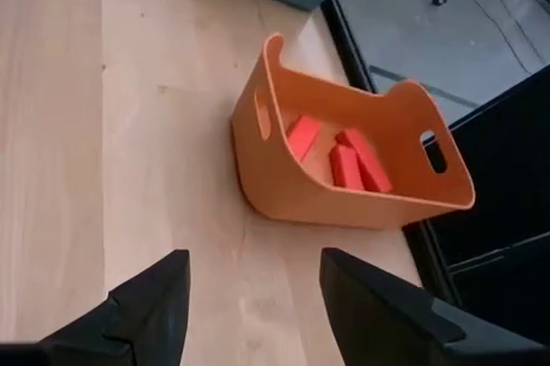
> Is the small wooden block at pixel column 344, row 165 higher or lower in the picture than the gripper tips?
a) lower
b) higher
b
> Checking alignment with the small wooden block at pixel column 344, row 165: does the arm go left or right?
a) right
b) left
a
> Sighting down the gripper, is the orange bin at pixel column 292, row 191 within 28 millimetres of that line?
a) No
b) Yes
a
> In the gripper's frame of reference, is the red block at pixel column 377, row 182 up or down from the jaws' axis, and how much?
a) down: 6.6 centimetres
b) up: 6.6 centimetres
a
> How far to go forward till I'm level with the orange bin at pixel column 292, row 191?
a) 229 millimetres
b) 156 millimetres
b
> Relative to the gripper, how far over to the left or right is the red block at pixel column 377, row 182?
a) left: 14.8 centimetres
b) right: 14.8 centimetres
b
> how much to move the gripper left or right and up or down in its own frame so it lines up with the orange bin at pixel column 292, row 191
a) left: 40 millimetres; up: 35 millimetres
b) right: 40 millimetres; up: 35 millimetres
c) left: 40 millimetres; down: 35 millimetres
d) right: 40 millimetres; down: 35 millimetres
d
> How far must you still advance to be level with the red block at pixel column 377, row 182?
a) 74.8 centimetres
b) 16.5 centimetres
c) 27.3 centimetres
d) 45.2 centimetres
c
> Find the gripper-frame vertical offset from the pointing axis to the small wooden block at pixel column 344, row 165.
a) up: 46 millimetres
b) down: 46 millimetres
b
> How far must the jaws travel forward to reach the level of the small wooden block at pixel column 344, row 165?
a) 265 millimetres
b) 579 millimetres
a
